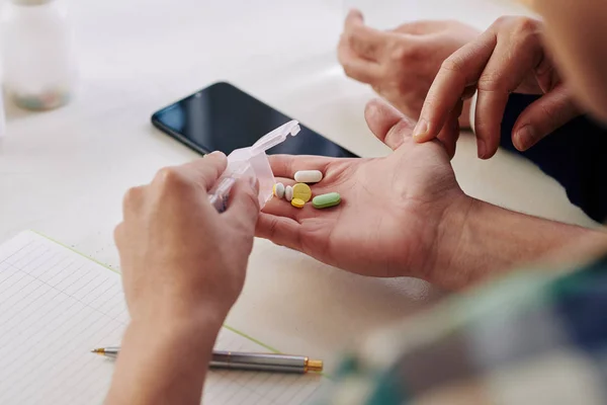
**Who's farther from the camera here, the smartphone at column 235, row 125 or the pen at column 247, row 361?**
the smartphone

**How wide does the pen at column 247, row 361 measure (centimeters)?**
approximately 0.9 centimeters

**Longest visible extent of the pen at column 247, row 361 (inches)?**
approximately 5.1 inches

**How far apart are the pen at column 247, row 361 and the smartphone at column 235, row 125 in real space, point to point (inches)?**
approximately 9.3 inches

